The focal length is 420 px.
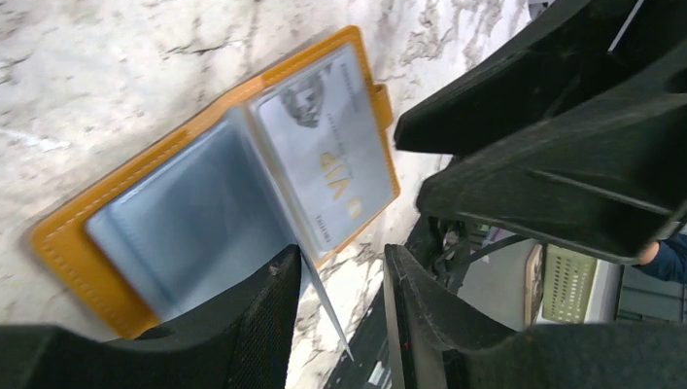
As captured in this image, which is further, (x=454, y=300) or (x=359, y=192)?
(x=359, y=192)

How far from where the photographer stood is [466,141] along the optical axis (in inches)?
7.02

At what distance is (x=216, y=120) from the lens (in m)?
0.16

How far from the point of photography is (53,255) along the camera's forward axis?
0.12m

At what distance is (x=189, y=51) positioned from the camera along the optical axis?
155 millimetres

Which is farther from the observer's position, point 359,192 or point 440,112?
point 359,192

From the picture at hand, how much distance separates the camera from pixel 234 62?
0.561 feet

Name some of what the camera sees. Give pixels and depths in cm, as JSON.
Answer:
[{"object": "card holder", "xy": [73, 244], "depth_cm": 12.5}]

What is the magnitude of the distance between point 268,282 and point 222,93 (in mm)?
93

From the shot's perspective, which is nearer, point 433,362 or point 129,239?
point 433,362

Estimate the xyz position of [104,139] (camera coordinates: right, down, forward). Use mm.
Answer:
(-75, -17, 134)

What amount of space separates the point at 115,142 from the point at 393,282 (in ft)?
0.32

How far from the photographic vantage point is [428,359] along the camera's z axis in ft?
0.21

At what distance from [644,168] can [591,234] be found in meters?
0.03

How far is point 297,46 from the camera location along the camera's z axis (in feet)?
0.65

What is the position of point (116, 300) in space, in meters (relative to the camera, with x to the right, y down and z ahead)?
(-0.073, 0.034, 0.137)

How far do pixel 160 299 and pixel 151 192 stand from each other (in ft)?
0.12

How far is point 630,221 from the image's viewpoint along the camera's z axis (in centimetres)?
14.1
